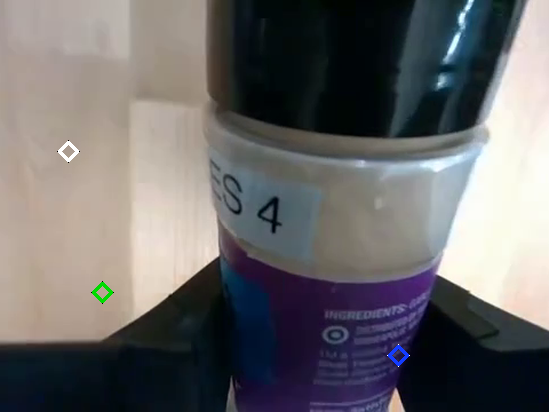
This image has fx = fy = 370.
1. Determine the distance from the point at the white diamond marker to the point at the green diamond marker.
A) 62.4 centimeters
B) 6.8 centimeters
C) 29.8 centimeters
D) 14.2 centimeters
B
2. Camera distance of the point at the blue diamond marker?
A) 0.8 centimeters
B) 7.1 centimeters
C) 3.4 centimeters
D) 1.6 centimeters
B
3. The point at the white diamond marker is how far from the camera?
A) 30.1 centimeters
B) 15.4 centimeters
B
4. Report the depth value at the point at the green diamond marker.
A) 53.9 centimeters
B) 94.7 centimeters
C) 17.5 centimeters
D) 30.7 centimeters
C
